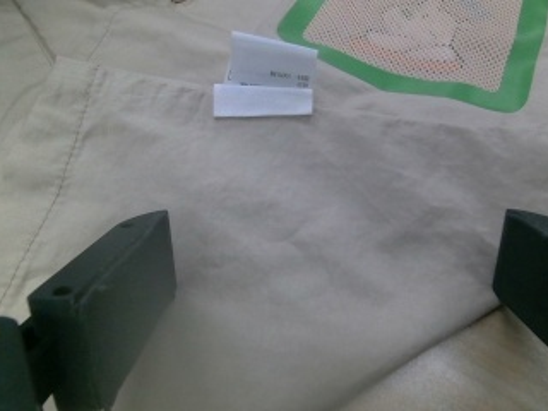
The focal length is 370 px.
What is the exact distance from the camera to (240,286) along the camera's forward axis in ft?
0.320

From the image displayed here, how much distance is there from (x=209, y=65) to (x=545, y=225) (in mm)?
113

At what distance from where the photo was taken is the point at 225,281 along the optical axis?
0.323 ft

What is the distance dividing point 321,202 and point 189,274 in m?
0.041

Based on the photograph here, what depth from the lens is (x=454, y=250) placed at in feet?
0.316

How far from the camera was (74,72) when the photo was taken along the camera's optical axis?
134mm

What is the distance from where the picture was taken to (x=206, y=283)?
98mm

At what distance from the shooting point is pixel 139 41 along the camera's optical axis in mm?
142

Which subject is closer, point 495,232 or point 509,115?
point 495,232

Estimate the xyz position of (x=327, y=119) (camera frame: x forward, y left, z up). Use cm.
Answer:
(11.8, -1.7, 2.8)

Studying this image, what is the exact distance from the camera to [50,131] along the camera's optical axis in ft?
0.410

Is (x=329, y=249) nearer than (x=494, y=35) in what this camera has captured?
Yes

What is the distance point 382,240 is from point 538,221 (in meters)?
0.037

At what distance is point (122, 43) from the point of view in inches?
5.60

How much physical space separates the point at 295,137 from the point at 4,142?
0.093 m

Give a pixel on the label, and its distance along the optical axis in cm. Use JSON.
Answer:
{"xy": [266, 83], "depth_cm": 12.0}

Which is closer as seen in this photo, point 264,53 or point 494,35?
point 264,53

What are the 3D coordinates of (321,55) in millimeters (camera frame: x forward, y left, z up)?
(136, -18, 55)
